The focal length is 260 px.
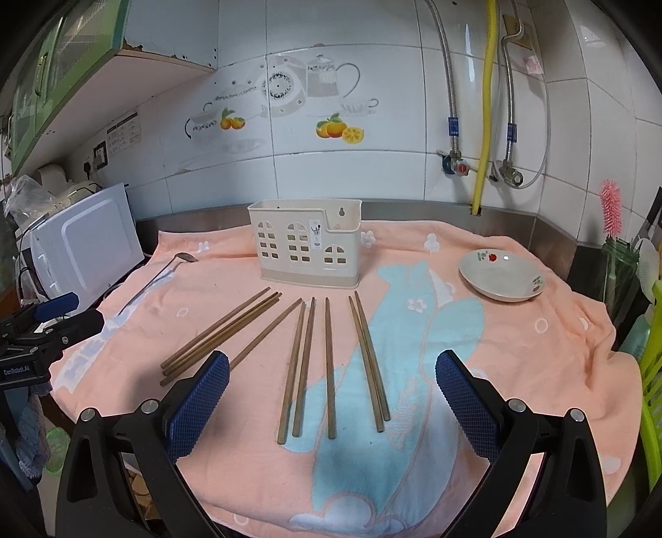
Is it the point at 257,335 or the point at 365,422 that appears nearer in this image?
the point at 365,422

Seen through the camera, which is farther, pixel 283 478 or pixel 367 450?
pixel 367 450

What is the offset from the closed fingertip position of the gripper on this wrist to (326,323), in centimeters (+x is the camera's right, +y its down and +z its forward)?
(-0.6, 2.5, 23.9)

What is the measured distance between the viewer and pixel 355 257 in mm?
423

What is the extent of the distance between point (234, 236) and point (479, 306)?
54.4cm

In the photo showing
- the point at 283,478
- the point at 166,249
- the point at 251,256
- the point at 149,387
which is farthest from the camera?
the point at 166,249

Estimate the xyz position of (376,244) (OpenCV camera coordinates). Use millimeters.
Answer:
(102, -82, 554)

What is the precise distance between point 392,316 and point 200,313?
322mm

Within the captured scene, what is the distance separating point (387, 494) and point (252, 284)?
41.4cm

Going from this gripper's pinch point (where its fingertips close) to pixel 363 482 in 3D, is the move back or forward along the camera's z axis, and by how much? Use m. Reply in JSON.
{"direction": "forward", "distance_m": 0.047}

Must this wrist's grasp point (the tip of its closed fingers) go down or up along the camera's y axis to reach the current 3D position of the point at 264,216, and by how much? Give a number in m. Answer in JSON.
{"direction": "up", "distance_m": 0.147}

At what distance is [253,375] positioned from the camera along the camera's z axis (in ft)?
0.957

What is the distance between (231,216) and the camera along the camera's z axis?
22.48 inches

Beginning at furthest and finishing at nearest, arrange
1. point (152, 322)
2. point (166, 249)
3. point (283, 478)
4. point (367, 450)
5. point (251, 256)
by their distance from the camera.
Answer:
point (166, 249) → point (251, 256) → point (152, 322) → point (367, 450) → point (283, 478)

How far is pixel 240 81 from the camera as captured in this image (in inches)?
16.29

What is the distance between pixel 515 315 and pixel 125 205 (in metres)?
0.920

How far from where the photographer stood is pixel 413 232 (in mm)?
527

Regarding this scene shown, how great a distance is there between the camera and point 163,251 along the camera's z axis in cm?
61.9

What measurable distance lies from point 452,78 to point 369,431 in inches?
23.28

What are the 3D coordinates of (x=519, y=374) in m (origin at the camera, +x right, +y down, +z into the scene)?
(0.240, 0.119, 0.242)

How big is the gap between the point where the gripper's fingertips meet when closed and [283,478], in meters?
0.161

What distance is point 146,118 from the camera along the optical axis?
0.454 m

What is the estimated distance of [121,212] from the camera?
0.496 meters

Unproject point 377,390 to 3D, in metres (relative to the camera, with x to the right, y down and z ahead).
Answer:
(0.053, 0.123, 0.266)

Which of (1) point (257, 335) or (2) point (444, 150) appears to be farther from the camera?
(2) point (444, 150)

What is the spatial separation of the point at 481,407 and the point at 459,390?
0.056ft

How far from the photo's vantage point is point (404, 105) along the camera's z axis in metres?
0.417
